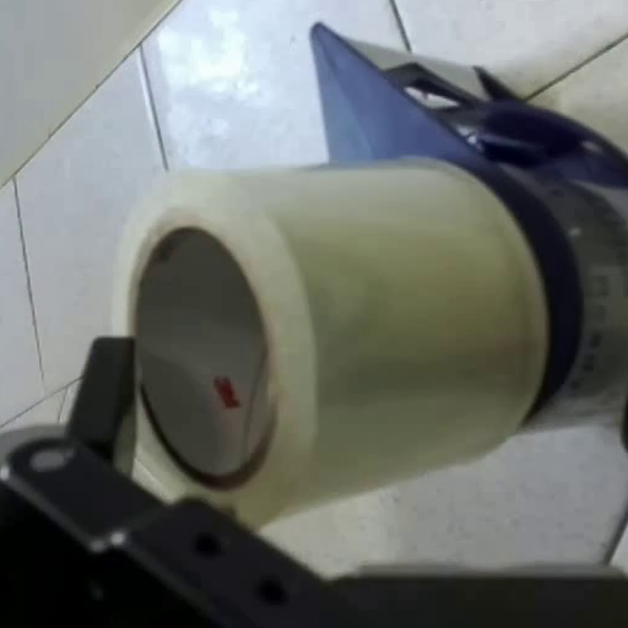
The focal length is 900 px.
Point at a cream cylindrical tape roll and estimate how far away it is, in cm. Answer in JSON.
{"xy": [329, 292], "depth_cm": 12.5}
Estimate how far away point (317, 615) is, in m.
0.080
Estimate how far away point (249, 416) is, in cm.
14.1
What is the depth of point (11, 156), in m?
0.435
